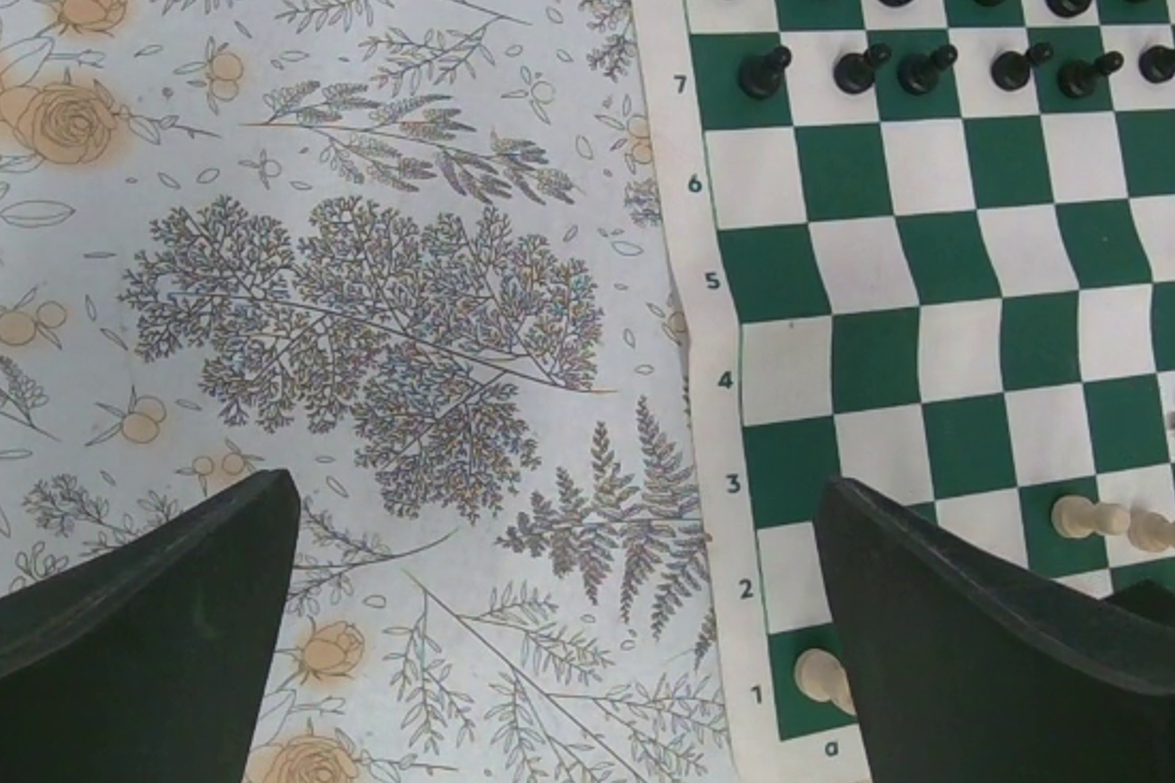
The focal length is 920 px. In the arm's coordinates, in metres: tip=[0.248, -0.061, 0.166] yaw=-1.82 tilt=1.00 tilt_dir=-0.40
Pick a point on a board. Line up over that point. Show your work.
Board: at (973, 254)
Going straight down, the gripper lands at: (455, 490)
Offset right in the image ≈ 0.199 m
Offset up in the image ≈ 0.092 m
Image right, in the arm's axes = (cos(yaw), sin(yaw)) = (cos(-1.82), sin(-1.82)) = (-0.247, -0.969)
Image up, in the arm's axes = (-sin(yaw), cos(yaw)) = (0.969, -0.247)
Move = offset right × image right + offset up × image up = 0.199 × (-0.247, -0.969) + 0.092 × (0.969, -0.247) = (0.040, -0.216) m
Goal = tip + move = (0.248, -0.061) + (0.040, -0.216) = (0.288, -0.277) m
Distance to move = √(0.040² + (-0.216)²) = 0.220 m
Lined up already (within 0.02 m)? 0.220 ≥ 0.02, so no
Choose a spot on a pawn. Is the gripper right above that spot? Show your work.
Pawn: at (918, 73)
Going straight down, the gripper lands at: (455, 490)
Offset right in the image ≈ 0.173 m
Offset up in the image ≈ 0.161 m
Image right, in the arm's axes = (cos(yaw), sin(yaw)) = (cos(-1.82), sin(-1.82)) = (-0.247, -0.969)
Image up, in the arm's axes = (-sin(yaw), cos(yaw)) = (0.969, -0.247)
Move = offset right × image right + offset up × image up = 0.173 × (-0.247, -0.969) + 0.161 × (0.969, -0.247) = (0.113, -0.207) m
Goal = tip + move = (0.248, -0.061) + (0.113, -0.207) = (0.361, -0.268) m
Distance to move = √(0.113² + (-0.207)²) = 0.236 m
Lined up (within 0.02 m)? 0.236 ≥ 0.02, so no
